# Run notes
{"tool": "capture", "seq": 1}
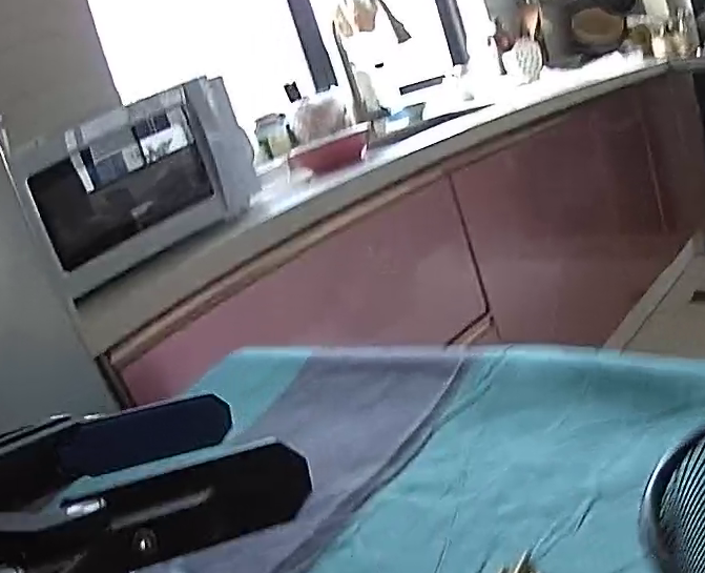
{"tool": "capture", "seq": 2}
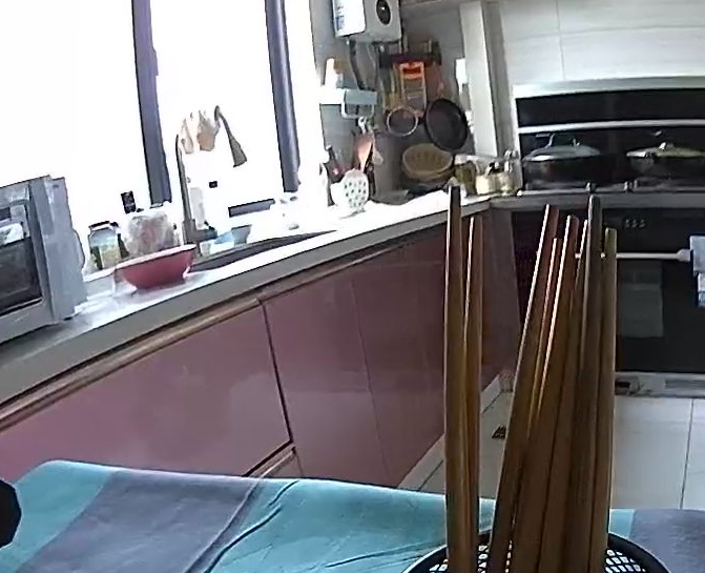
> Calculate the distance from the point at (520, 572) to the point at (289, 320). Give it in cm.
approximately 114.2 cm
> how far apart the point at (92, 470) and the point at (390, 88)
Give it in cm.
approximately 247.2 cm
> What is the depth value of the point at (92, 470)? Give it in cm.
approximately 54.5 cm
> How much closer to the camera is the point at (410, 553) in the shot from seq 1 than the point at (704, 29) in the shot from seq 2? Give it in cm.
200.2 cm
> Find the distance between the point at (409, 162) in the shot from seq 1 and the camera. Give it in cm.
approximately 111.8 cm
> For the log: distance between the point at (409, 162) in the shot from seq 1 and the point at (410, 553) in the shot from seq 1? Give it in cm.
approximately 90.4 cm
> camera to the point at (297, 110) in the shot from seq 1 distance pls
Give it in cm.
approximately 160.3 cm
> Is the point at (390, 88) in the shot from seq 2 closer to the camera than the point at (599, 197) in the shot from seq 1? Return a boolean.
false
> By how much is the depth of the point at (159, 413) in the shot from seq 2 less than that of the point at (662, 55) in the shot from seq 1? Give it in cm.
122.6 cm
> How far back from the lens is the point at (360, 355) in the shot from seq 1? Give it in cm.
approximately 49.4 cm
